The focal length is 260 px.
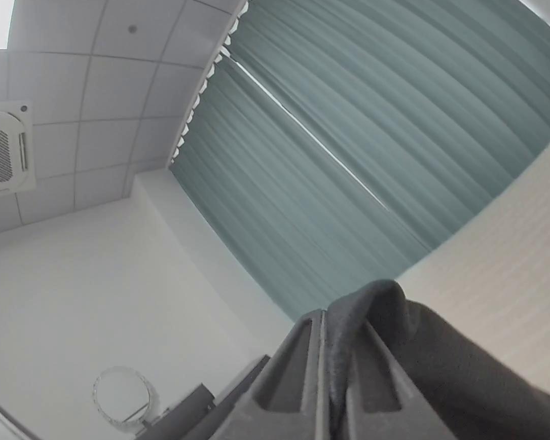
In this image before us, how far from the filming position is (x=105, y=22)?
1388 mm

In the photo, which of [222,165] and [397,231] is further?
[222,165]

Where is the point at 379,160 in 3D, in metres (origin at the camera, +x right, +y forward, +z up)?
(0.740, 1.733, 0.415)

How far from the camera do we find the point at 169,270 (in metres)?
2.88

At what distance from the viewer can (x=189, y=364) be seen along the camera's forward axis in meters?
2.38

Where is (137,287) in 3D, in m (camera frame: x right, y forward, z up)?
(-1.413, 2.604, -0.711)

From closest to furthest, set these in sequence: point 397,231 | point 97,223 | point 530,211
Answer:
point 530,211 → point 397,231 → point 97,223

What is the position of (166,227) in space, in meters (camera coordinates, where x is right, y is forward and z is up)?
(-1.170, 2.814, -0.099)

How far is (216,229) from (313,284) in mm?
1279

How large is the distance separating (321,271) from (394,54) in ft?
6.18

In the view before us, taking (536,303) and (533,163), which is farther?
(533,163)

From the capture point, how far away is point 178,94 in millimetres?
2435

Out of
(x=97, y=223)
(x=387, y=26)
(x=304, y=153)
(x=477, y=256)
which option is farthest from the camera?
(x=97, y=223)

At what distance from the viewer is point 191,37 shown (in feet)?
6.42

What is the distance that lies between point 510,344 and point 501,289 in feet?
0.76

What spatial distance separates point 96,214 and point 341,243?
271.7 centimetres

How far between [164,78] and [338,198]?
6.304ft

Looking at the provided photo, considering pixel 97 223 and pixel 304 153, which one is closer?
pixel 304 153

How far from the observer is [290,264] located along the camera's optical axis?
2.56m

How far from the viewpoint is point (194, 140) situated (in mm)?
2851

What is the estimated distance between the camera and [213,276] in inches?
107.71

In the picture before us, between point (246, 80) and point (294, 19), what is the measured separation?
2.305 feet

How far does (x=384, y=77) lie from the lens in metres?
1.51
